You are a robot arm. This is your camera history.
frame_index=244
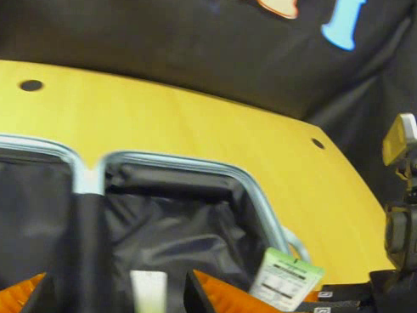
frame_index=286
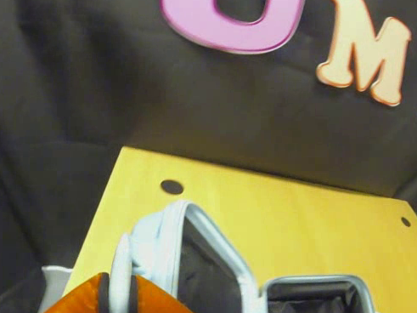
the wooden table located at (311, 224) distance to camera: 60.3 centimeters
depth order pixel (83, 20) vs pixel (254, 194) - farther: pixel (254, 194)
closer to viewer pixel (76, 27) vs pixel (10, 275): pixel (76, 27)
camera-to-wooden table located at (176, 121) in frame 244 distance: 55.8 centimeters
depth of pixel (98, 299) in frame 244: 16.7 centimeters
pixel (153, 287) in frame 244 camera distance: 24.3 centimeters
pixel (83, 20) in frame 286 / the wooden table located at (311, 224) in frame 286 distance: 70.5 centimeters
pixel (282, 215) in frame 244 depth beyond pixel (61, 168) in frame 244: 18.7 centimeters
